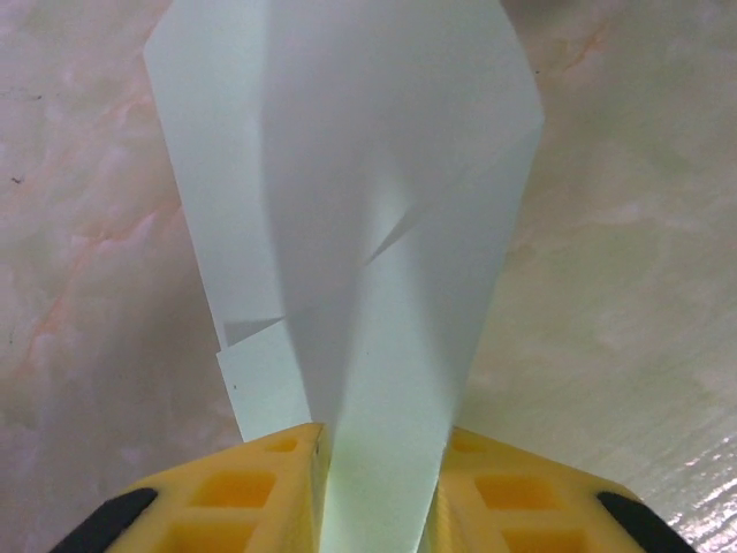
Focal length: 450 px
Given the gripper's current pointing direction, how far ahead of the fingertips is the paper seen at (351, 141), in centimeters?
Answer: 5.4
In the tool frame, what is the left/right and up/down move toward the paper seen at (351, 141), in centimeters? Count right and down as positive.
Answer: (-0.7, -4.5)
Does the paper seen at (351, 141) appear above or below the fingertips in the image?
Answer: above
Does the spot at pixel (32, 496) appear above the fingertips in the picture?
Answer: no
